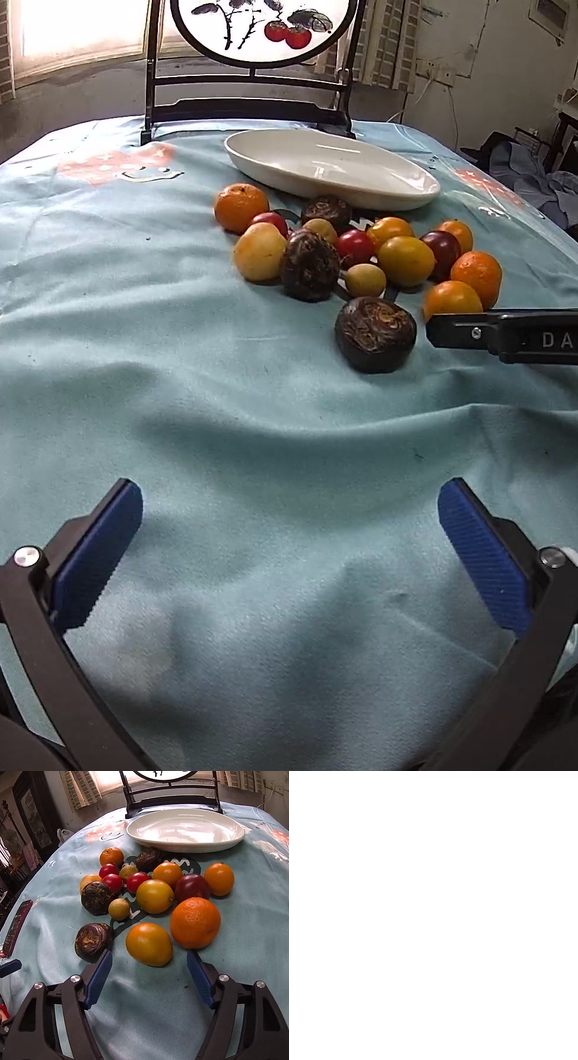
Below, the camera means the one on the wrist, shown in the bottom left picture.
**Question:** Can you estimate how wide the yellow-orange fruit near <149, 943> actually is, in metres? Number only.
**Answer:** 0.04

**Question:** Between the empty white plate near <185, 829> and the dark wrinkled fruit near <92, 942>, which is further from where the shot was taken?
**Answer:** empty white plate

